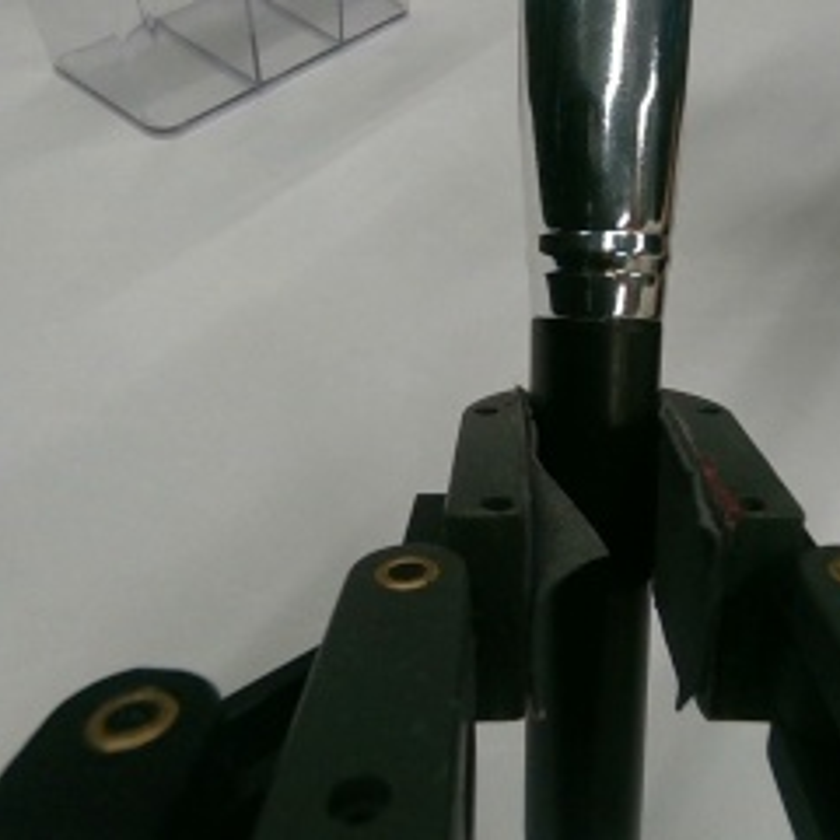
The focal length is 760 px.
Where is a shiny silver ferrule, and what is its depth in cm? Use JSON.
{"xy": [603, 54], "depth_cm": 7.9}
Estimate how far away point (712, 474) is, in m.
0.073
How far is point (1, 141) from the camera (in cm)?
24.0
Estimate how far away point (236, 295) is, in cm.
21.9
